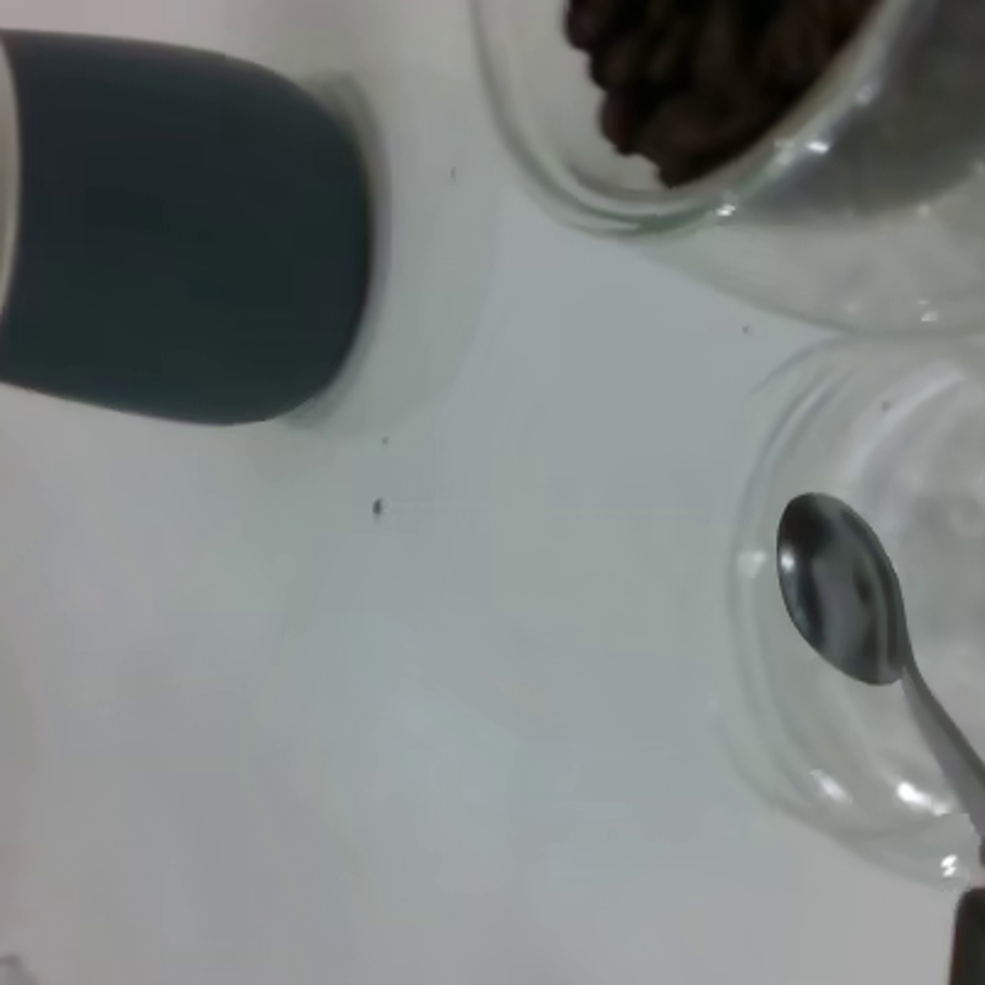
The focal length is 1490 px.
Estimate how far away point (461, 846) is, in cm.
35.0
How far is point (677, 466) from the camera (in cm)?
28.9
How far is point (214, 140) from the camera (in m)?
0.353
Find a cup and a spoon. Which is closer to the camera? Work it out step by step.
Cup: pixel (150, 209), depth ≈ 34.0 cm
Spoon: pixel (836, 572), depth ≈ 21.5 cm
Depths: 21.5 < 34.0
Closer to the camera: spoon
